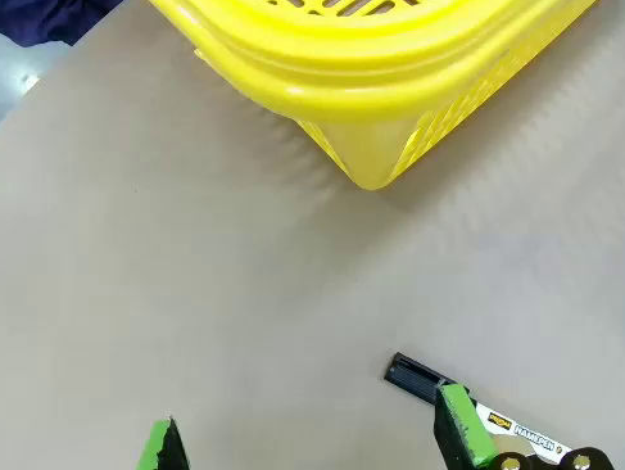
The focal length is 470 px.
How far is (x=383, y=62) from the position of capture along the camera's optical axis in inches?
4.45

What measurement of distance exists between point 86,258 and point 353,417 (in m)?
0.186

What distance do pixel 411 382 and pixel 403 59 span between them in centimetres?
16.5

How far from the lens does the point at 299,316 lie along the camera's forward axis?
0.246 metres

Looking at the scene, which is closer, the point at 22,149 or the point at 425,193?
the point at 425,193

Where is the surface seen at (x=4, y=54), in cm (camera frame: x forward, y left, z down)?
(145.2, 118.9, -73.4)

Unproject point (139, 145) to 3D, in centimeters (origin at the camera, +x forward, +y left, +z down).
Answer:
(27.7, 10.9, -5.8)

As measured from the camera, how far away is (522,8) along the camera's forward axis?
4.76 inches

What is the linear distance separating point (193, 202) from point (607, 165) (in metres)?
0.252

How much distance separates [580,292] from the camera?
0.757 feet

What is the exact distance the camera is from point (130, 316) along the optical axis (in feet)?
0.840

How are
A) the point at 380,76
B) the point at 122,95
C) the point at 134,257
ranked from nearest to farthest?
the point at 380,76 → the point at 134,257 → the point at 122,95

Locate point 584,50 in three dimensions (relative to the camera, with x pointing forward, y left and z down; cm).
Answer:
(25.7, -18.4, -12.3)

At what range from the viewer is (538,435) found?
0.702ft

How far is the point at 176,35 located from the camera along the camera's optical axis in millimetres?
290

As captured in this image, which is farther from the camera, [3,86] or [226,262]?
[3,86]

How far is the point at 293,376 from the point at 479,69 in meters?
0.177

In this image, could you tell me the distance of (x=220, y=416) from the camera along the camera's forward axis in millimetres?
239

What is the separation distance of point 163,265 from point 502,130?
0.213 metres

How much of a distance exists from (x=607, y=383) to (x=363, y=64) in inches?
8.88

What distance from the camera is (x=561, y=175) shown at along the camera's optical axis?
244mm

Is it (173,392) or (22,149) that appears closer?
(173,392)

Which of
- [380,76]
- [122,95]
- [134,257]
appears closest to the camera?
[380,76]
